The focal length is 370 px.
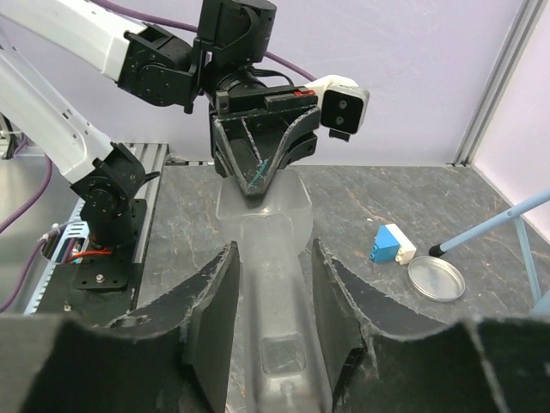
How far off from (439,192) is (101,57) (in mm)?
661

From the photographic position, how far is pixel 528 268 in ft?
1.620

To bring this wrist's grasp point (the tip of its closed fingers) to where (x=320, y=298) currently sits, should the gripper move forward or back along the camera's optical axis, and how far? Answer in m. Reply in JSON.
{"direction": "back", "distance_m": 0.031}

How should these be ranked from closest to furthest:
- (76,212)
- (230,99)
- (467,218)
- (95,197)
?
(230,99), (95,197), (76,212), (467,218)

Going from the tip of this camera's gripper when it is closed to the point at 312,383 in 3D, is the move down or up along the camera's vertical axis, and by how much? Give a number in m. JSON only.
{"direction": "down", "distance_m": 0.034}

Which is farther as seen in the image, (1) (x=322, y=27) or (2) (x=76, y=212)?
(1) (x=322, y=27)

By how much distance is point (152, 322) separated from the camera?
0.072 meters

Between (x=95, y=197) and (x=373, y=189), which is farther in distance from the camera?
(x=373, y=189)

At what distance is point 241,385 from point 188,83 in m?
0.332

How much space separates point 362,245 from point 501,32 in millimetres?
549

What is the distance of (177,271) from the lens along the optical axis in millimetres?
541

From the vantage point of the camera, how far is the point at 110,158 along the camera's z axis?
0.489m

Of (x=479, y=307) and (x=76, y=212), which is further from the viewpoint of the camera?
(x=76, y=212)

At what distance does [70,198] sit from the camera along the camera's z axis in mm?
649

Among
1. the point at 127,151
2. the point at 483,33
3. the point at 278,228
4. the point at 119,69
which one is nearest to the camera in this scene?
the point at 278,228

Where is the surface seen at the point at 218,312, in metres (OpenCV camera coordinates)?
(-0.015, 0.028, 0.099)

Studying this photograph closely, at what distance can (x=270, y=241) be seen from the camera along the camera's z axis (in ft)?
0.559

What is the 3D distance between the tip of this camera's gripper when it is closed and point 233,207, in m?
0.116

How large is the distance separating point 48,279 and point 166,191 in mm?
250

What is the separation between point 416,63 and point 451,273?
45.2 centimetres

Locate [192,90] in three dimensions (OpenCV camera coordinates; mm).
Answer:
(-83, -118, 379)

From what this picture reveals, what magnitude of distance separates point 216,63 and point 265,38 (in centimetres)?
5.4

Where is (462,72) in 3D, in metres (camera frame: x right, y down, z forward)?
(0.409, -0.291, 0.799)

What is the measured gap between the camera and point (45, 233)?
0.578m

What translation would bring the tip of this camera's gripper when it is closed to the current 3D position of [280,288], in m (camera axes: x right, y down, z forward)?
(0.002, 0.014, -0.008)

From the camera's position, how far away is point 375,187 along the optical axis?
76.2cm

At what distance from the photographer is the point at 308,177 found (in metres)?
0.768
